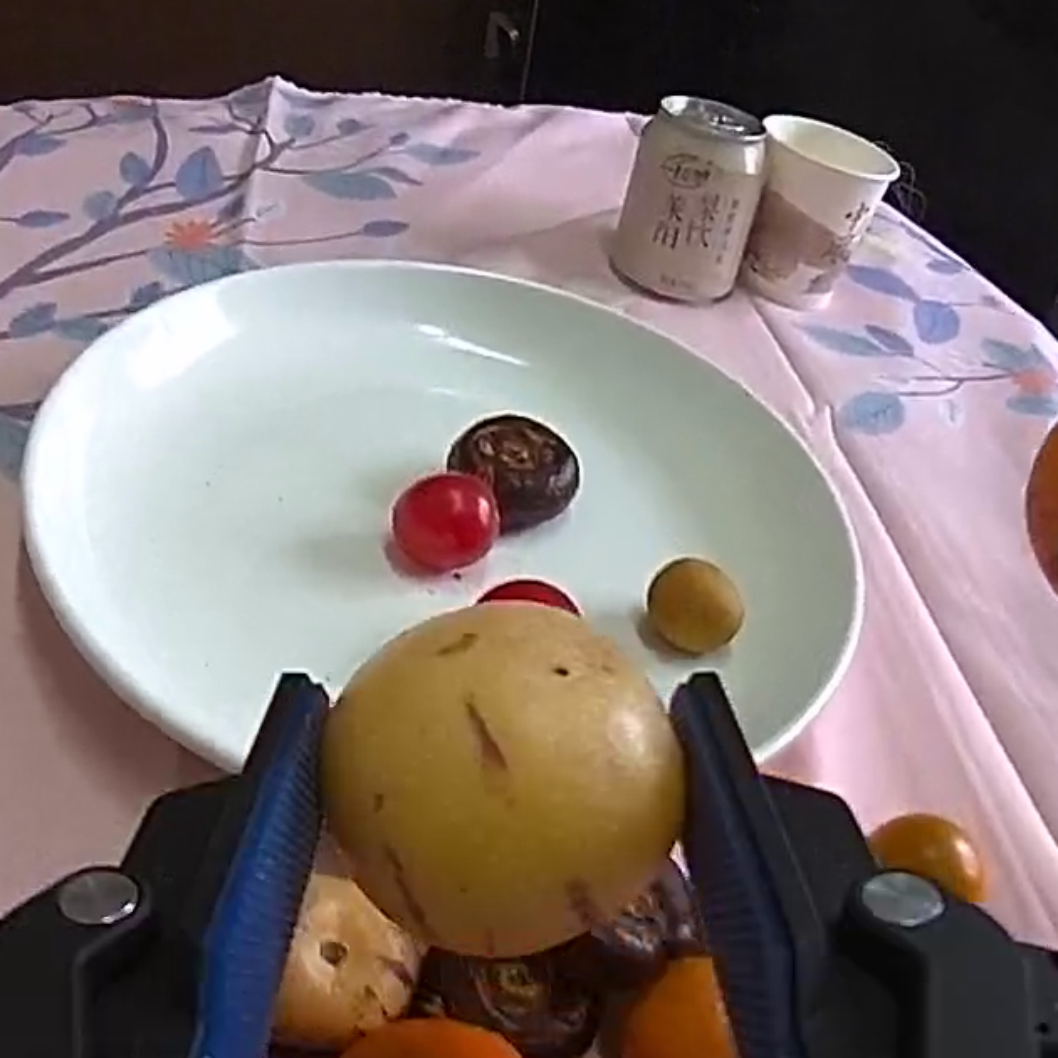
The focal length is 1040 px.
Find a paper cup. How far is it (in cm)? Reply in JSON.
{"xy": [823, 180], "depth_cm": 47.1}
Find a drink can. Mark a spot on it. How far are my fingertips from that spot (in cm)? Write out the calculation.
Where the fingertips would meet: at (493, 719), depth ≈ 13.1 cm
Drink can: at (692, 195), depth ≈ 47.0 cm
Ahead = object depth - fingertip depth = 47.0 - 13.1 = 33.9 cm
Right of the fingertips ≈ 9.3 cm
Down from the fingertips ≈ -15.4 cm
Distance = sqrt(ahead^2 + right^2 + down^2) = sqrt(33.9^2 + 9.3^2 + (-15.4)^2) = 38.4 cm
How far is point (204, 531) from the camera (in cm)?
30.6
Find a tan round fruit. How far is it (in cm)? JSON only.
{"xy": [506, 780], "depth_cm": 9.8}
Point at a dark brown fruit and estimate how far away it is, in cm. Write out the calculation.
Pixel: (514, 454)
Opposite edges: (478, 423), (560, 513)
Apparent size = sqrt((560 - 478)^2 + (513 - 423)^2) = 122 px
True size ≈ 4.0 cm
Distance = focal length * true size / apparent size = 1040 * 4.0 / 122 = 34.1 cm
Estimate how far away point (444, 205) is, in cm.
53.4
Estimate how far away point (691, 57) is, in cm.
117.1
